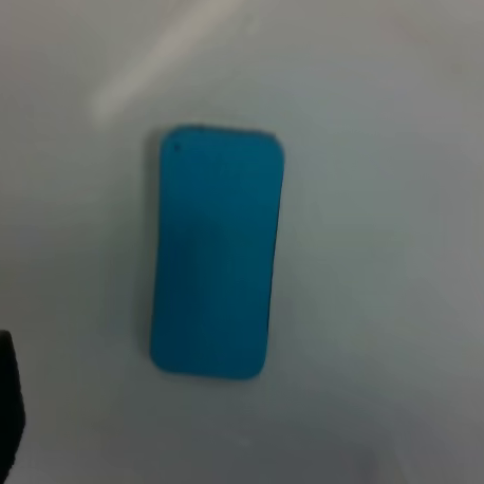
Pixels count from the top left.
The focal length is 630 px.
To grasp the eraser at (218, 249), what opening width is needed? Best guess: 4.6 centimeters.
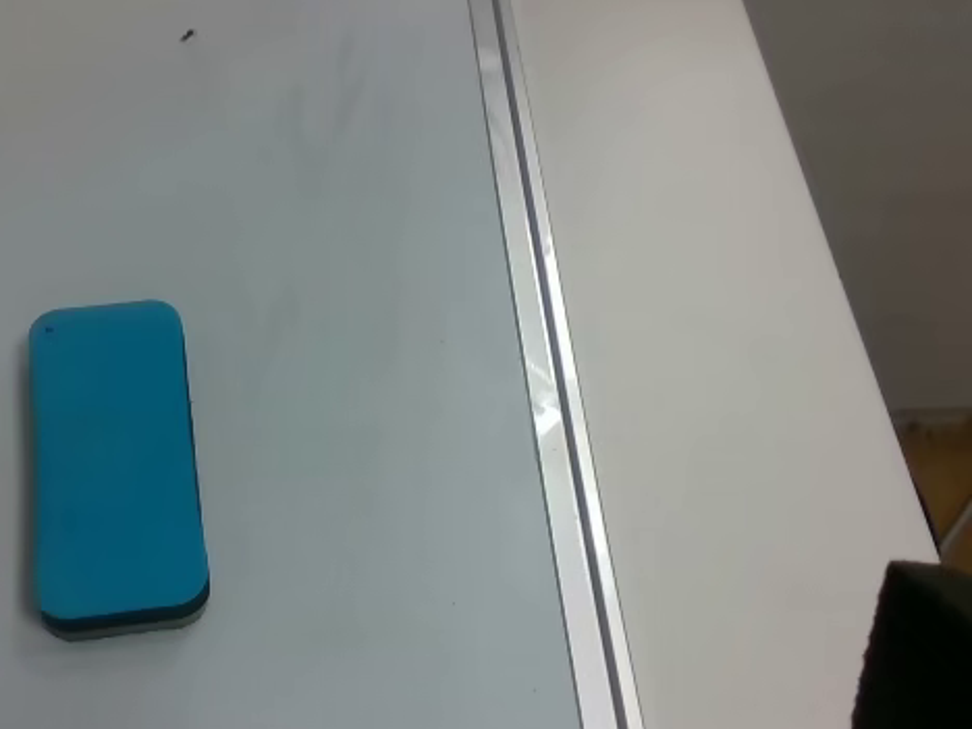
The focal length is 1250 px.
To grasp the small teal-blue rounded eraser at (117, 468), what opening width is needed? Best guess: 4.8 centimeters.
